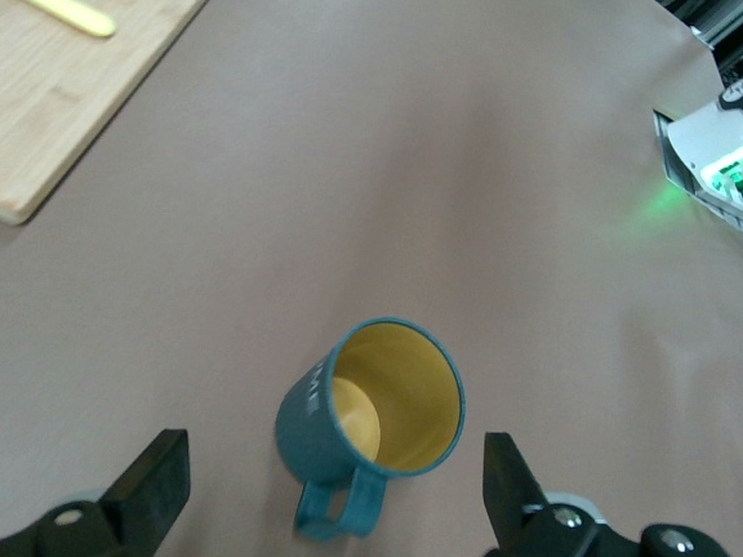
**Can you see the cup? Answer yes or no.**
Yes

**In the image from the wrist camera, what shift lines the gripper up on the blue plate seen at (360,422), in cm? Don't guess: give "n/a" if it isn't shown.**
n/a

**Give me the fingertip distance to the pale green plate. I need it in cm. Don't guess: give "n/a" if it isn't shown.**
n/a

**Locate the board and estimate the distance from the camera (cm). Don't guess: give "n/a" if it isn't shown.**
(43,106), 33.2 centimeters

